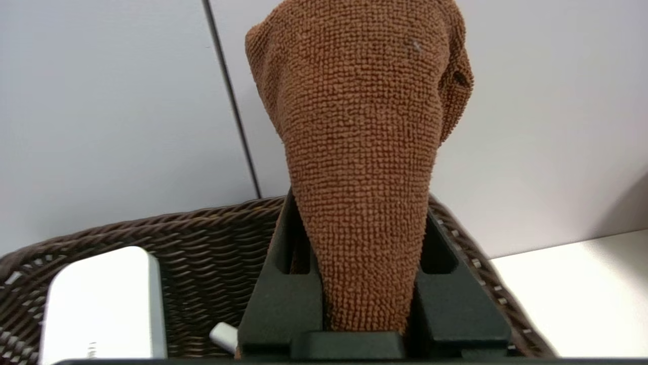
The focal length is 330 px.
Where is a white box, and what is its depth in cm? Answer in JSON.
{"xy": [100, 304], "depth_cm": 18.9}
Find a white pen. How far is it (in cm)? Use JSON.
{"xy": [223, 334], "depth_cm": 23.5}
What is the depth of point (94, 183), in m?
0.21
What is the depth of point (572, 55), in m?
0.21
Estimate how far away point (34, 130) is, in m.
0.19
